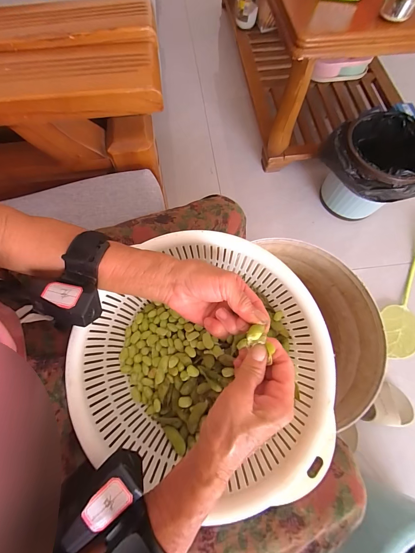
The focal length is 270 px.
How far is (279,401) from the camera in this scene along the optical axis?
25.6 centimetres

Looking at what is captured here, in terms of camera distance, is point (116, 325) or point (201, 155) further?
point (201, 155)

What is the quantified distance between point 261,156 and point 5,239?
0.917 m

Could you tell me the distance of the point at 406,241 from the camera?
880 mm

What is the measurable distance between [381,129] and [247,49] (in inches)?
27.98

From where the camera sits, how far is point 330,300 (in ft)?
1.868

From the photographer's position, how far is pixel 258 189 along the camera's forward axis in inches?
37.35

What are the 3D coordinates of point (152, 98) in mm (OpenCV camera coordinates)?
(-79, -253, 351)

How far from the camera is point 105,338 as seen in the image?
1.144 feet

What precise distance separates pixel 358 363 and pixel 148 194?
45.9 centimetres

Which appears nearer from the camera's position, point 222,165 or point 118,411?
point 118,411

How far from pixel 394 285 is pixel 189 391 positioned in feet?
2.491

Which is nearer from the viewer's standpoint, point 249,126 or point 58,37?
point 58,37

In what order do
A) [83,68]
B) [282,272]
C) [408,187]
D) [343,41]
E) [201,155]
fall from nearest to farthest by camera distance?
[282,272] < [83,68] < [343,41] < [408,187] < [201,155]

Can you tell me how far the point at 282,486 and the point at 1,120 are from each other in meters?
0.543

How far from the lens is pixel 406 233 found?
34.77 inches

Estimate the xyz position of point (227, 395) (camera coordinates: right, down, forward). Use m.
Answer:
(0.016, 0.098, 0.250)

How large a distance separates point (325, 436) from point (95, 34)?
0.584 metres

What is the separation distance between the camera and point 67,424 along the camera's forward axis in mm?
282

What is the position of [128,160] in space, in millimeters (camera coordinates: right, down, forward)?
(-145, -213, 464)

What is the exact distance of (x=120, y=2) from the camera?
376 mm

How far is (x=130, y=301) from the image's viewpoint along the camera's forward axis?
1.222ft

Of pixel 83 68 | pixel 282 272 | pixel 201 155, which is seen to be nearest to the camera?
pixel 282 272
